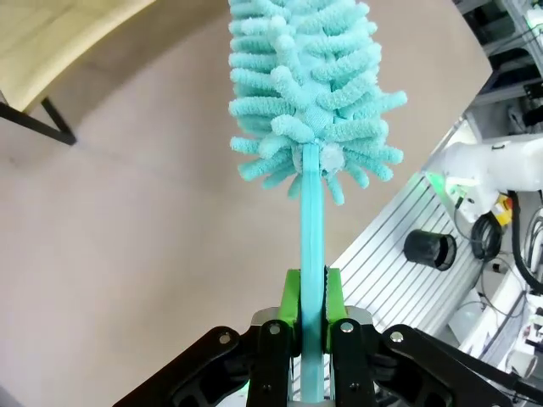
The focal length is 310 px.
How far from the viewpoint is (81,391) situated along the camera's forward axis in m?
0.350

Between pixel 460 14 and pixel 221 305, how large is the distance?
800mm

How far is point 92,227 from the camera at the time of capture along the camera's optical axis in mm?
351

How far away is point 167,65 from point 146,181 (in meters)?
0.158

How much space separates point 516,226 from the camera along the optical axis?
495 millimetres

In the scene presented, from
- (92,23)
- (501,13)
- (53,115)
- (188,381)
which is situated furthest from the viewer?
(501,13)

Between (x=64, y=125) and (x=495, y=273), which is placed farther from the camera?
(x=495, y=273)

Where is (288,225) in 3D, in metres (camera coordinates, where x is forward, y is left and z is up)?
(0.432, -0.023, -0.024)

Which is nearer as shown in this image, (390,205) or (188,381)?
(188,381)

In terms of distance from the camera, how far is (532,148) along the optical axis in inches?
18.56

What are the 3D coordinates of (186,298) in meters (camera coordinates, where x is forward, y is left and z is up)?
(0.395, 0.117, -0.122)

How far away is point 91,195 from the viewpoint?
34.9 cm

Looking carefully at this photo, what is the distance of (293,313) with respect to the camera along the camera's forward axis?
117mm

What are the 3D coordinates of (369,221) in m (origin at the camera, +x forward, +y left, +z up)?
(0.473, -0.154, -0.022)

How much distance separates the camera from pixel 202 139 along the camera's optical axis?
1.275 ft

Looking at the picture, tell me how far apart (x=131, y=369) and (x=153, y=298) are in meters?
0.122

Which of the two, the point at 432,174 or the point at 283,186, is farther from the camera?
the point at 432,174

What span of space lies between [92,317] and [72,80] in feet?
1.061

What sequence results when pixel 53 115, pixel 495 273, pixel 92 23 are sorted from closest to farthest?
1. pixel 92 23
2. pixel 53 115
3. pixel 495 273

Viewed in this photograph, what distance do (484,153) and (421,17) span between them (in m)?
0.336

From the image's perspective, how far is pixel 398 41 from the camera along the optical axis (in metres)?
0.475

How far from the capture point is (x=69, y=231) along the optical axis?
0.341 meters

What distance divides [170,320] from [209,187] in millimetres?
191
